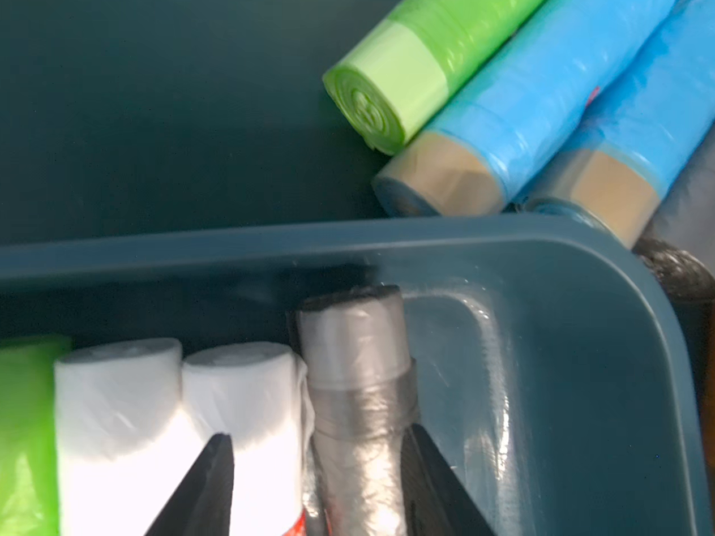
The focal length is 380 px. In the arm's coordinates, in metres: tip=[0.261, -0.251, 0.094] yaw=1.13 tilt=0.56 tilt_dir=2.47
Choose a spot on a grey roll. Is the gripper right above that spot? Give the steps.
Grey roll: at (354, 339)
Where the gripper would land: (295, 371)
Error right in the image ≈ 0.020 m
Error up in the image ≈ 0.013 m
Image right, in the arm's axes = (cos(yaw), sin(yaw)) = (cos(1.13), sin(1.13)) = (0.427, 0.904)
Image up, in the arm's axes = (-sin(yaw), cos(yaw)) = (-0.904, 0.427)
Move = error right × image right + error up × image up = 0.020 × (0.427, 0.904) + 0.013 × (-0.904, 0.427) = (-0.003, 0.024) m
Target = tip + move = (0.261, -0.251) + (-0.003, 0.024) = (0.258, -0.227) m
Distance to move = √((-0.003)² + 0.024²) = 0.024 m
Lined up (within 0.02 m)? 0.024 ≥ 0.02, so no
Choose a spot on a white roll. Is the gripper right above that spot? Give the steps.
White roll: at (131, 442)
Where the gripper would land: (295, 371)
Error right in the image ≈ -0.056 m
Error up in the image ≈ -0.019 m
Image right, in the arm's axes = (cos(yaw), sin(yaw)) = (cos(1.13), sin(1.13)) = (0.427, 0.904)
Image up, in the arm's axes = (-sin(yaw), cos(yaw)) = (-0.904, 0.427)
Move = error right × image right + error up × image up = -0.056 × (0.427, 0.904) + (-0.019) × (-0.904, 0.427) = (-0.007, -0.059) m
Target = tip + move = (0.261, -0.251) + (-0.007, -0.059) = (0.254, -0.310) m
Distance to move = √((-0.007)² + (-0.059)²) = 0.059 m
Lined up (within 0.02 m)? 0.059 ≥ 0.02, so no
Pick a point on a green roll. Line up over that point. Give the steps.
Green roll: at (444, 30)
Where the gripper would land: (295, 371)
Error right in the image ≈ 0.061 m
Error up in the image ≈ 0.124 m
Image right, in the arm's axes = (cos(yaw), sin(yaw)) = (cos(1.13), sin(1.13)) = (0.427, 0.904)
Image up, in the arm's axes = (-sin(yaw), cos(yaw)) = (-0.904, 0.427)
Move = error right × image right + error up × image up = 0.061 × (0.427, 0.904) + 0.124 × (-0.904, 0.427) = (-0.086, 0.108) m
Target = tip + move = (0.261, -0.251) + (-0.086, 0.108) = (0.175, -0.143) m
Distance to move = √((-0.086)² + 0.108²) = 0.138 m
Lined up to begin with (within 0.02 m)? 0.138 ≥ 0.02, so no
